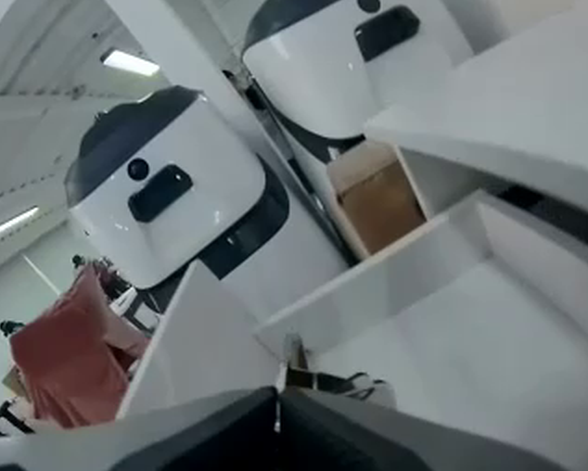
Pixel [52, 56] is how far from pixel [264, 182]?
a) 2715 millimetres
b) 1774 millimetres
a) 2715 millimetres
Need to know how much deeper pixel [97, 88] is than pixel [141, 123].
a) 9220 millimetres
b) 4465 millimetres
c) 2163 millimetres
c) 2163 millimetres
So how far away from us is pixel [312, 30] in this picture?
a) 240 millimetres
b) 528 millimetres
b) 528 millimetres
